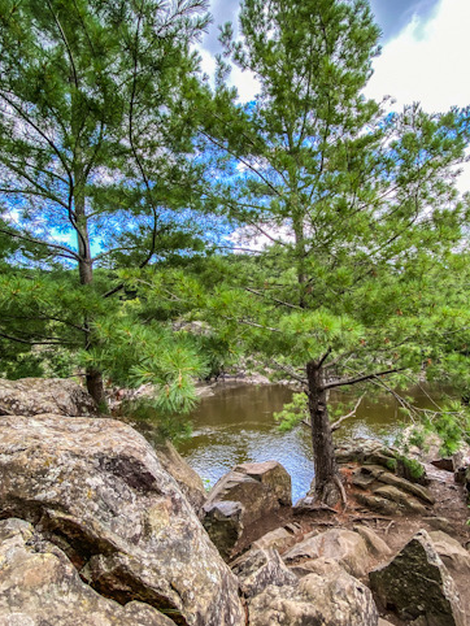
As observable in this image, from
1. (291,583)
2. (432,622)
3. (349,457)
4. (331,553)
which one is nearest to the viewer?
(291,583)

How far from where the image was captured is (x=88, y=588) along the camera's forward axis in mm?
1364

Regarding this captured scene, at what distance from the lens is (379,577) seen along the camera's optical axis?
320 cm

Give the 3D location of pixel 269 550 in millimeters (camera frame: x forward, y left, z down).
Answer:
(2576, -294, 1985)

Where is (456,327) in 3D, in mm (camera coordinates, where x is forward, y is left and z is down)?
(3404, -2448, 172)

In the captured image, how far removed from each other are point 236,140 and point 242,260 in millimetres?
1788

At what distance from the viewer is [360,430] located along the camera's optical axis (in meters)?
12.3

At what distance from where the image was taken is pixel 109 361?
3.11 metres

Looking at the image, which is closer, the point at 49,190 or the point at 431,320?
the point at 431,320

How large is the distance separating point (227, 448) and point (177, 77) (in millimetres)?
11216

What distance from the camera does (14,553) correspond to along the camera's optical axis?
4.34ft

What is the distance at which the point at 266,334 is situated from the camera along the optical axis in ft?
11.9

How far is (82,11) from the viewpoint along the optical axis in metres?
3.02

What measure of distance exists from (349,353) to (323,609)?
358 centimetres

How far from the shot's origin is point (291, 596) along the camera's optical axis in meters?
2.03

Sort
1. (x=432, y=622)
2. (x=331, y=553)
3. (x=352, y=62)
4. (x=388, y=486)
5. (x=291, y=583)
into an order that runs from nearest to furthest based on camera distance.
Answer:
(x=291, y=583) → (x=432, y=622) → (x=331, y=553) → (x=352, y=62) → (x=388, y=486)

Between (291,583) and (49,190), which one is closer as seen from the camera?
(291,583)

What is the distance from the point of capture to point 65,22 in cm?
320

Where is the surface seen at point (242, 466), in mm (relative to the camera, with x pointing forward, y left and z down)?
(6607, -169, 3278)

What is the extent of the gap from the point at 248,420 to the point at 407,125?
524 inches

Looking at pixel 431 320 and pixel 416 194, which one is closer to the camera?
pixel 431 320

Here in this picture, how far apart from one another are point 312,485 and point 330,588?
6280 millimetres

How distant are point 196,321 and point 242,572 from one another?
240 cm
